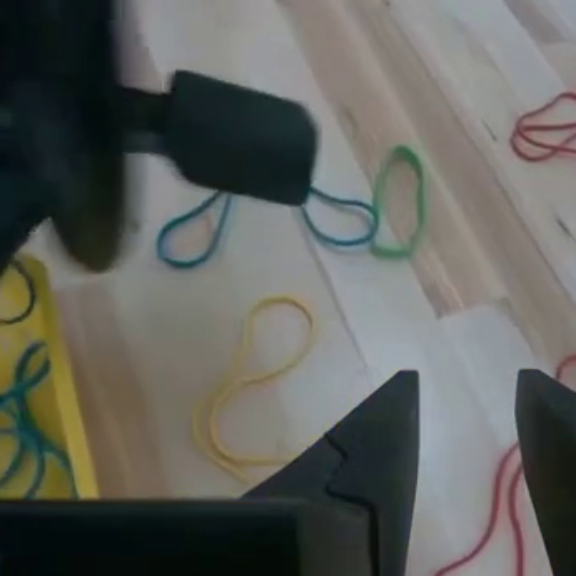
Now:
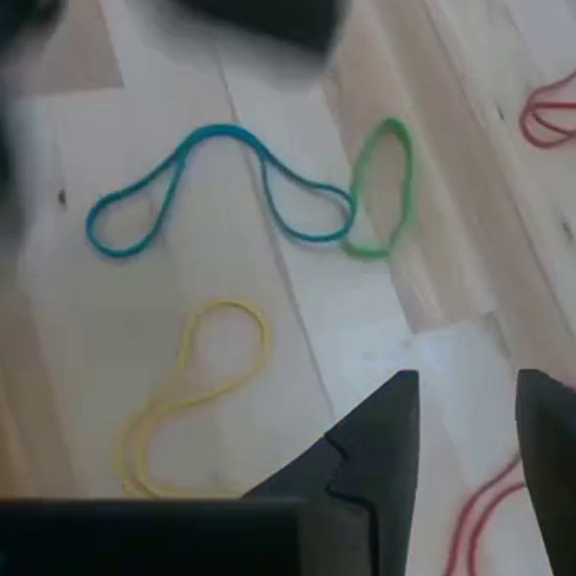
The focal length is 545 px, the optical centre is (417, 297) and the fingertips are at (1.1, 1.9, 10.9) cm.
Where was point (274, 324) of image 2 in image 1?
[318, 314]
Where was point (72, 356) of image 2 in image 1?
[152, 346]
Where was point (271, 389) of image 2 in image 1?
[321, 367]
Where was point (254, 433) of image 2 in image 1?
[311, 402]
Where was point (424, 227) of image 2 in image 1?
[438, 230]
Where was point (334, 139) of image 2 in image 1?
[354, 163]
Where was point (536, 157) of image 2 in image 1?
[528, 169]
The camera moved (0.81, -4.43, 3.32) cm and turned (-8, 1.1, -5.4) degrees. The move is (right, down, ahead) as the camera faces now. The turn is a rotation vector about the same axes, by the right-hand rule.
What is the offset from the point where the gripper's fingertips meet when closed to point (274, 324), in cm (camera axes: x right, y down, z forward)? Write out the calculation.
Same point in image 1: (318, 314)
Lens distortion: small
Without the rotation = (318, 314) rotated by (8, -1.1, 5.4) degrees = (309, 228)
Shift in y = 228 - 324 = -96 px
Pixels from centre = 228 - 297 = -69 px
Depth = (focal length * move down - pixels from centre * move ahead) / shift = (545 * (-4.43) - (-69) * 3.32) / (-96) = (-2414.35 - (-229.08)) / (-96) = -2185.27 / (-96) = 22.8 cm
Right of the camera = (x - centre x) * depth / focal length = (274 - 417) * 22.8 / 545 = -6.0 cm
Down from the camera = (y - centre y) * depth / focal length = (324 - 297) * 22.8 / 545 = 1.1 cm
From the fingertips = (right, down, depth) - fingertips = (-6.0, 1.1, 22.8) - (1.1, 1.9, 10.9) = (-7.1, -0.8, 11.9) cm
Is that point where the fingertips would close? no
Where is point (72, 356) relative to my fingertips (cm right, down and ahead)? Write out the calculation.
Same point in image 1: (152, 346)
Lens distortion: small
Without the rotation = (152, 346) rotated by (8, -1.1, 5.4) degrees = (139, 244)
Shift in y = 244 - 356 = -112 px
Pixels from centre = 244 - 297 = -53 px
Depth = (focal length * move down - pixels from centre * move ahead) / shift = (545 * (-4.43) - (-53) * 3.32) / (-112) = (-2414.35 - (-175.96)) / (-112) = -2238.39 / (-112) = 20.0 cm
Right of the camera = (x - centre x) * depth / focal length = (72 - 417) * 20.0 / 545 = -12.7 cm
Down from the camera = (y - centre y) * depth / focal length = (356 - 297) * 20.0 / 545 = 2.2 cm
From the fingertips = (right, down, depth) - fingertips = (-12.7, 2.2, 20.0) - (1.1, 1.9, 10.9) = (-13.8, 0.3, 9.1) cm
Is that point where the fingertips would close? no
